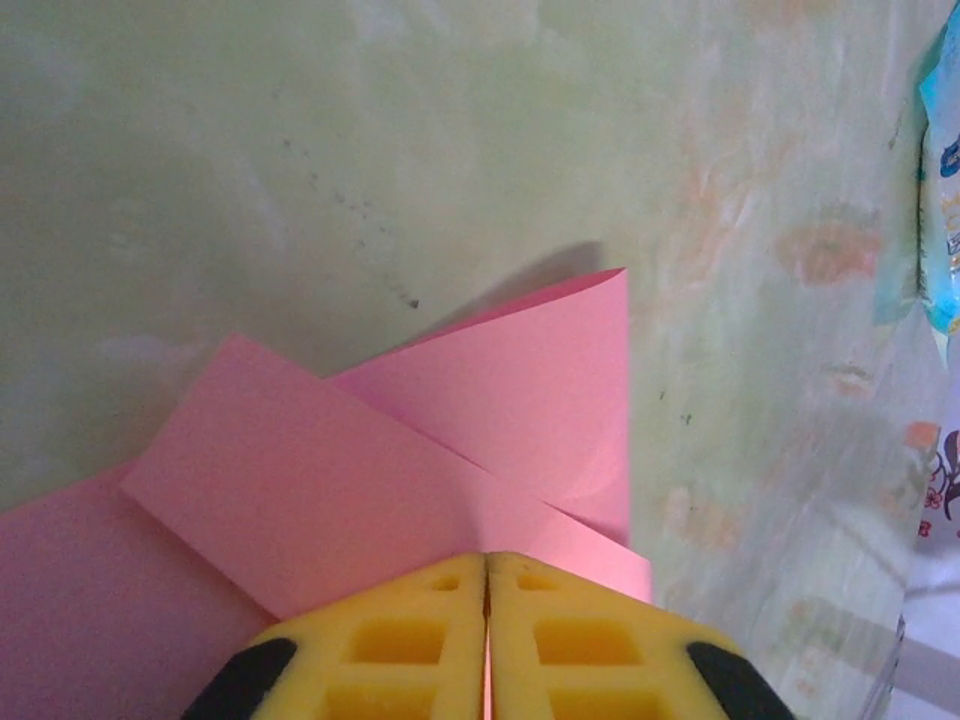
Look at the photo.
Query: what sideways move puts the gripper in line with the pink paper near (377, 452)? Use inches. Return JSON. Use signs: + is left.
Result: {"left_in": 0.6}
